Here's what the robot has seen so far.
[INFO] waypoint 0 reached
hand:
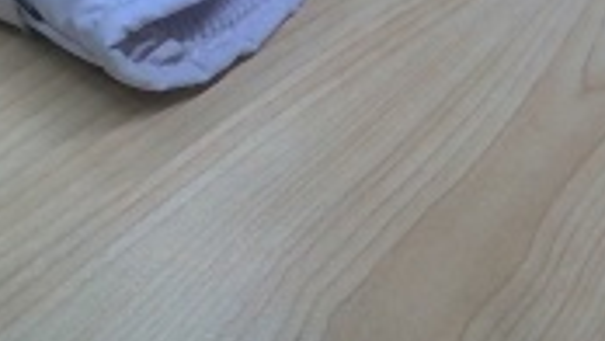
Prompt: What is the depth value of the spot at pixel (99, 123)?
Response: 184 mm

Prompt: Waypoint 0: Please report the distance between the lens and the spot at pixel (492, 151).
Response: 194 mm

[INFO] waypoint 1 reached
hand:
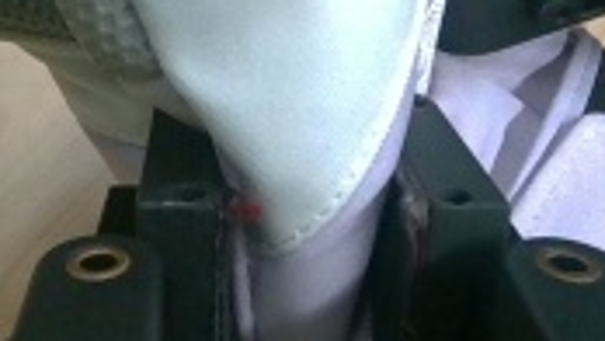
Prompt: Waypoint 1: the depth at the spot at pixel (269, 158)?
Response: 78 mm

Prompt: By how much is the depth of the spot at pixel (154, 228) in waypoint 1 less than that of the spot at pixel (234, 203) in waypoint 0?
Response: 95 mm

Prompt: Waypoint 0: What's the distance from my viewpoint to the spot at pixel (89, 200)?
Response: 166 mm

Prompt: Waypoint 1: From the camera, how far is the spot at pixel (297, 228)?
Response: 81 mm

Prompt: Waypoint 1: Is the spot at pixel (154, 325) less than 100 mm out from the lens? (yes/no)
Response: yes

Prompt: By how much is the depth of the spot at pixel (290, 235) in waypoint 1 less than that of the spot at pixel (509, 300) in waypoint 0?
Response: 79 mm

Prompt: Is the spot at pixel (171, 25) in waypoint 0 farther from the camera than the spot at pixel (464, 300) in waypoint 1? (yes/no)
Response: yes

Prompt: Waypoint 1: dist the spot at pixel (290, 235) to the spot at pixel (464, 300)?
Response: 19 mm

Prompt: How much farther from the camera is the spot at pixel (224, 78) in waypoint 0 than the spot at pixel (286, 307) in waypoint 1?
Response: 115 mm

